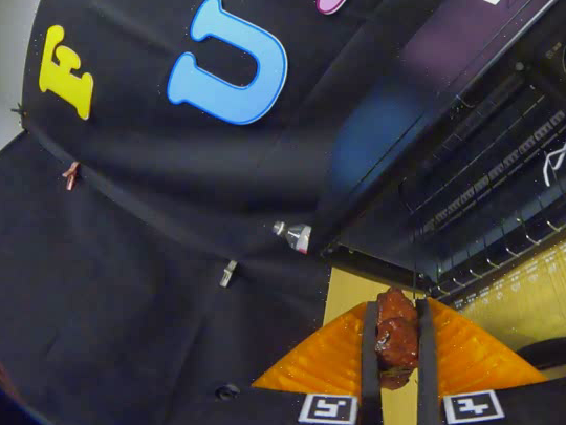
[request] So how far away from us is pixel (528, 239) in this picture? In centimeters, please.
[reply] About 24.3 centimeters.
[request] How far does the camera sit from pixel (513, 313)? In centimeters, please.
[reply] Close to 26.4 centimeters.
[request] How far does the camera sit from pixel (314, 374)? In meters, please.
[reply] The camera is 0.086 meters from pixel (314, 374).
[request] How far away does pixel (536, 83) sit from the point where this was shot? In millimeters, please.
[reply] I'd say 145 millimeters.
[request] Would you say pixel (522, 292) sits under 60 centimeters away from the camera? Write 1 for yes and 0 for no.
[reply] 1
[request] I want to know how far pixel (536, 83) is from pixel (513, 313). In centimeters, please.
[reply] Straight line: 24.7 centimeters.
